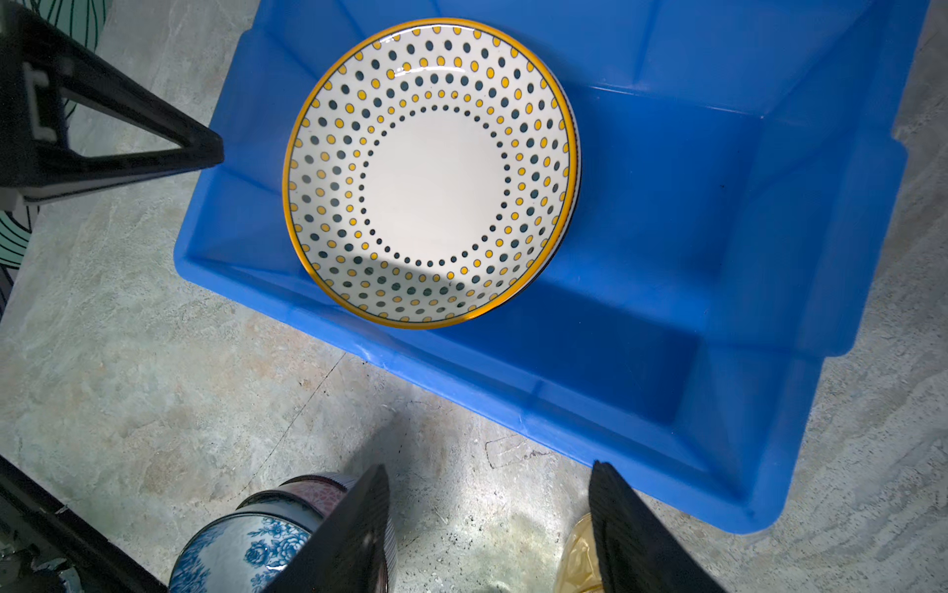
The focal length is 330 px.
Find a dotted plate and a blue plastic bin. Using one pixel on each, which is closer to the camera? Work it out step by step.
Dotted plate: at (431, 174), depth ≈ 25.3 cm
Blue plastic bin: at (512, 391), depth ≈ 18.0 cm
Depths: 18.0 < 25.3
Answer: blue plastic bin
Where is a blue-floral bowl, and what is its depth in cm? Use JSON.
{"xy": [231, 555], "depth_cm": 18.6}
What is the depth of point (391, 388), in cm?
28.4
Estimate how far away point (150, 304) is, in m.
0.359
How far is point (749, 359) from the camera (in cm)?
16.7
